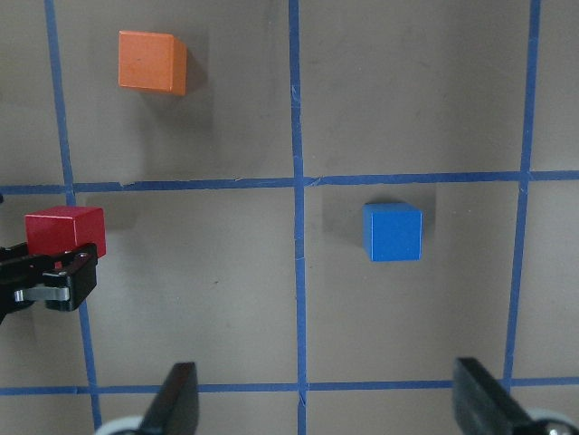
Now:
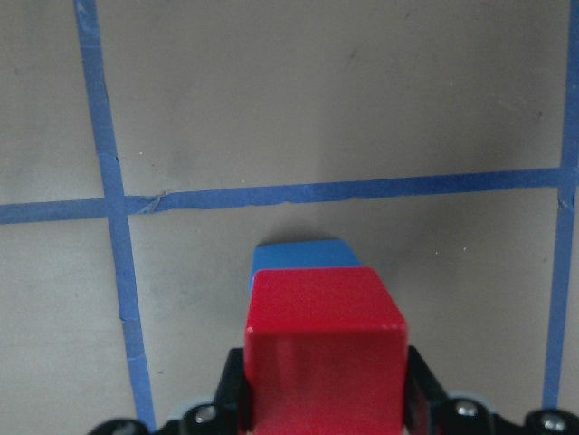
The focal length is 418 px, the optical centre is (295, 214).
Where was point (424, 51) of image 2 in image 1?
[452, 112]
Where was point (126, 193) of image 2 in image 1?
[304, 175]
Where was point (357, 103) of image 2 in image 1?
[418, 136]
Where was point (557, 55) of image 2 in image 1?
[518, 116]
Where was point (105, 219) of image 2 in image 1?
[293, 188]
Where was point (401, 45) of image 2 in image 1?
[441, 110]
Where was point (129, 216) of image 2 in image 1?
[305, 186]
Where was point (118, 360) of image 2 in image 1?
[290, 259]
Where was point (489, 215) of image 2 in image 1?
[483, 194]
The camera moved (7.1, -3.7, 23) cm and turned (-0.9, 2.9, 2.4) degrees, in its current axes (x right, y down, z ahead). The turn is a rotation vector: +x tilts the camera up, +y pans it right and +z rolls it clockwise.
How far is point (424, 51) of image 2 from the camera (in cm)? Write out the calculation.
Same point in image 1: (452, 112)
Lens distortion: small
Corrected for the turn = (452, 112) rotated by (0.9, -2.9, -2.4) degrees = (424, 101)
Shift in y = 101 - 51 = 50 px
Pixels from centre = 101 - 214 = -113 px
Depth = (focal length * move down - pixels from centre * move ahead) / shift = (418 * (-3.7) - (-113) * 23) / 50 = (-1546.6 - (-2599)) / 50 = 1052.4 / 50 = 21.0 cm
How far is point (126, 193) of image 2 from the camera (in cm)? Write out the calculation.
Same point in image 1: (304, 175)
Lens distortion: small
Corrected for the turn = (304, 175) rotated by (0.9, -2.9, -2.4) degrees = (281, 168)
Shift in x = 281 - 126 = 155 px
Pixels from centre = 281 - 295 = -14 px
Depth = (focal length * move right - pixels from centre * move ahead) / shift = (418 * 7.1 - (-14) * 23) / 155 = (2967.8 - (-322)) / 155 = 3289.8 / 155 = 21.2 cm
